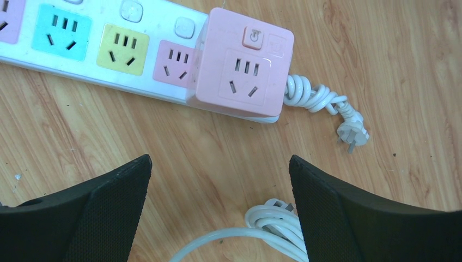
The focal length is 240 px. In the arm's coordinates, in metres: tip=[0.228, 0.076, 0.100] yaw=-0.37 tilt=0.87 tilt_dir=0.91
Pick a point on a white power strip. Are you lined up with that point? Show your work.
White power strip: pixel (167, 20)
Going straight down, the gripper lands at: (194, 145)
Error right in the image ≈ -0.028 m
Error up in the image ≈ 0.105 m
Image right, in the arm's axes = (cos(yaw), sin(yaw)) = (cos(-0.37), sin(-0.37)) = (0.932, -0.362)
Image up, in the arm's axes = (-sin(yaw), cos(yaw)) = (0.362, 0.932)
Move = error right * image right + error up * image up = -0.028 * (0.932, -0.362) + 0.105 * (0.362, 0.932) = (0.012, 0.108) m
Goal = tip + move = (0.228, 0.076) + (0.012, 0.108) = (0.240, 0.184) m
Length of the move = sqrt(0.012^2 + 0.108^2) = 0.109 m
Lined up (within 0.02 m)? 0.109 >= 0.02, so no
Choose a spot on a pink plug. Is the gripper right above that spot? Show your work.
Pink plug: pixel (243, 51)
Going straight down, the gripper lands at: (194, 145)
Error right in the image ≈ 0.014 m
Error up in the image ≈ 0.069 m
Image right, in the arm's axes = (cos(yaw), sin(yaw)) = (cos(-0.37), sin(-0.37)) = (0.932, -0.362)
Image up, in the arm's axes = (-sin(yaw), cos(yaw)) = (0.362, 0.932)
Move = error right * image right + error up * image up = 0.014 * (0.932, -0.362) + 0.069 * (0.362, 0.932) = (0.038, 0.059) m
Goal = tip + move = (0.228, 0.076) + (0.038, 0.059) = (0.266, 0.135) m
Length of the move = sqrt(0.038^2 + 0.059^2) = 0.070 m
Lined up (within 0.02 m)? 0.070 >= 0.02, so no
